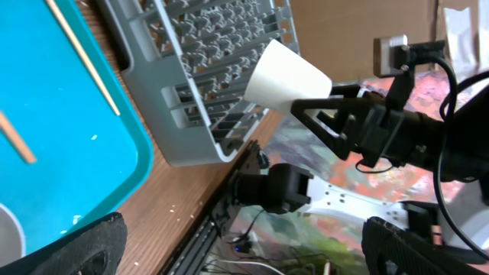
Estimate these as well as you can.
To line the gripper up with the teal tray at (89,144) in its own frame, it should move 18 centimeters to the left and 6 centimeters down.
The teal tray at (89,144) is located 27 centimeters from the end effector's fingertips.
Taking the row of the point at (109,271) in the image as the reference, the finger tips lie above it.
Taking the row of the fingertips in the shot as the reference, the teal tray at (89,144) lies above it.
